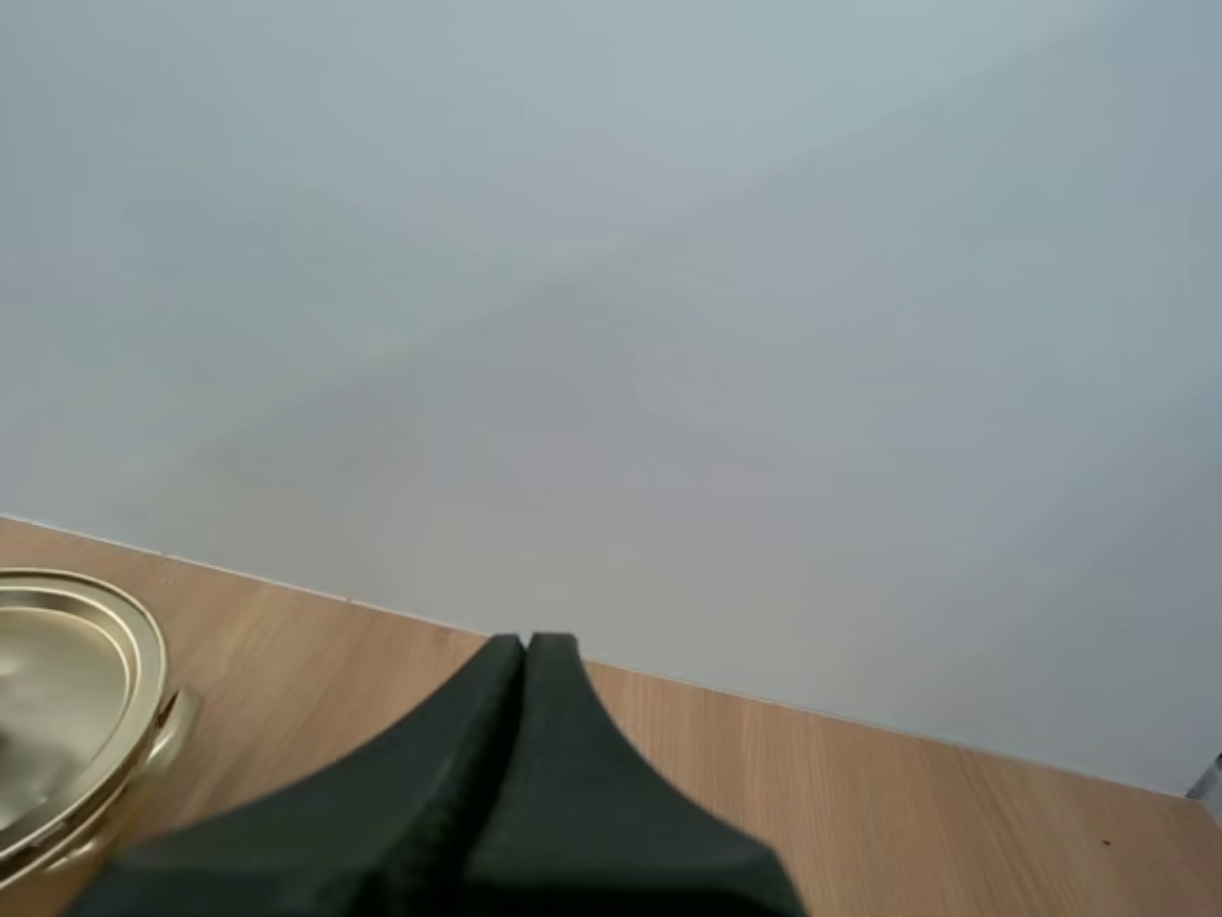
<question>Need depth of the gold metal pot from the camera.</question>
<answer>About 32.8 cm from the camera.</answer>
